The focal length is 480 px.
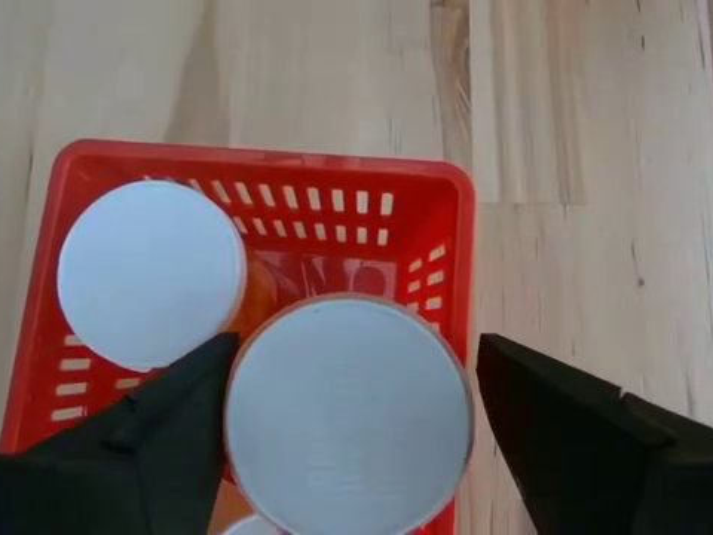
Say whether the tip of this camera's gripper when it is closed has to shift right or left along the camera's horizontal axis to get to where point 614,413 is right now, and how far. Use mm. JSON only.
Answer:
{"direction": "right", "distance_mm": 34}

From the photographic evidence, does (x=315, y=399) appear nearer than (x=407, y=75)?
Yes

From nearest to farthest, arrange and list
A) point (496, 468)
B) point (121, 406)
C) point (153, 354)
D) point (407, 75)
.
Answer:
1. point (121, 406)
2. point (153, 354)
3. point (496, 468)
4. point (407, 75)

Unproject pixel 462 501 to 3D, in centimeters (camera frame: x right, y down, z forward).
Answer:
(3.6, 8.0, 16.6)

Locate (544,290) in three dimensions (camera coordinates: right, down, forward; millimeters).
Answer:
(66, 8, 176)

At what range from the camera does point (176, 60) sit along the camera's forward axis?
19.1cm

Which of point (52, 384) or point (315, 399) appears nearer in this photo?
point (315, 399)

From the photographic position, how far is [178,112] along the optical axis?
0.616 ft

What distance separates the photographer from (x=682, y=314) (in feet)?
0.57

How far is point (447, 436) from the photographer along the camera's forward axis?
80 mm

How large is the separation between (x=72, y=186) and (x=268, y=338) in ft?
0.29

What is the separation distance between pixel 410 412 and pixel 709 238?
0.508 ft

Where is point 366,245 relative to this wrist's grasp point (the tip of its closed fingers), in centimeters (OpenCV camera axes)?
(0.1, -2.6, 5.5)

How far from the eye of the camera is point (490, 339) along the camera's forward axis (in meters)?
0.10

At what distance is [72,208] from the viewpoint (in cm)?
12.7

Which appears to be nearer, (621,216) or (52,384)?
(52,384)

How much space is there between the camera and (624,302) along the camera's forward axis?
0.574 ft

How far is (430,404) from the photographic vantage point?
0.262ft

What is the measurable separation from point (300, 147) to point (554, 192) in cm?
9.6

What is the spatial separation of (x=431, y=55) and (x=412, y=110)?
0.079 ft

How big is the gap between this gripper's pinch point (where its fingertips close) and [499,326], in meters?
0.08

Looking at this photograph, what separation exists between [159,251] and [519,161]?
13.4cm

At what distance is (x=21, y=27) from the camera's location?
19.5 cm

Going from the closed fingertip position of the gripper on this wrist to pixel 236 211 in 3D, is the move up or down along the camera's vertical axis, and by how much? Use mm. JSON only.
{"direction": "up", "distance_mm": 36}

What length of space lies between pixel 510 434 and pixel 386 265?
89 mm

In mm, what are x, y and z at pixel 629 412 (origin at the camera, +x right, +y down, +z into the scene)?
(39, 21, 71)

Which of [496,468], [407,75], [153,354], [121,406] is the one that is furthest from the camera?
[407,75]
